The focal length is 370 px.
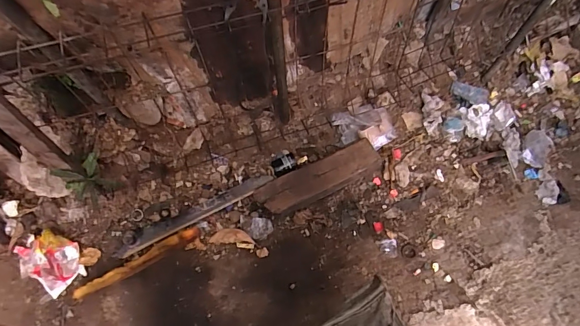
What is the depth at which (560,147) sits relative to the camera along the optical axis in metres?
1.374

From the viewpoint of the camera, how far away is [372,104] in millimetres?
1328

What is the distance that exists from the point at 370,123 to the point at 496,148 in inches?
20.01

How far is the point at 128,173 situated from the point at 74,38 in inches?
21.34

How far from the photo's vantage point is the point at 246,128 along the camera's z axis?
1.301 metres

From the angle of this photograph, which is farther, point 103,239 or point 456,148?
point 456,148

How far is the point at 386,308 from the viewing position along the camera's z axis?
66.0 centimetres

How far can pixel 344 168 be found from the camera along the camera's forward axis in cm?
125.3

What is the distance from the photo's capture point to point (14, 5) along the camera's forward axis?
69.1 cm

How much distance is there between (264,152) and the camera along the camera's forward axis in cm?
136.0

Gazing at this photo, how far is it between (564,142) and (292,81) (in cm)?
105.8

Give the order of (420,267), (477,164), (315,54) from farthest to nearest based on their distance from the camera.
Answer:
(477,164), (420,267), (315,54)

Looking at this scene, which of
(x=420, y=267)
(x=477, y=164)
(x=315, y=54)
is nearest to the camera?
(x=315, y=54)

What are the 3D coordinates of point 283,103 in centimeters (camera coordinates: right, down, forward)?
(-2.2, -20.3, 124.3)

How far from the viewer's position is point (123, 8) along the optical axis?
0.780m

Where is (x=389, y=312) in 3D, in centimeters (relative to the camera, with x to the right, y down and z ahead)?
(17.9, 26.8, 66.0)

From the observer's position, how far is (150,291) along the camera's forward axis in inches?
46.61

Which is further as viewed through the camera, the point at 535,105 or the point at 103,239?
the point at 535,105

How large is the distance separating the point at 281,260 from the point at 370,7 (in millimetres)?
824

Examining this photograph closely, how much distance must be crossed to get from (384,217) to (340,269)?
9.60 inches

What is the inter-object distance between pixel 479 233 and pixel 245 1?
105.0 cm

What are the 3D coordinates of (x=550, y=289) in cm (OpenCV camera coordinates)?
(83.1, 40.3, 117.2)

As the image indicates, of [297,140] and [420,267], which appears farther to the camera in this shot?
[297,140]
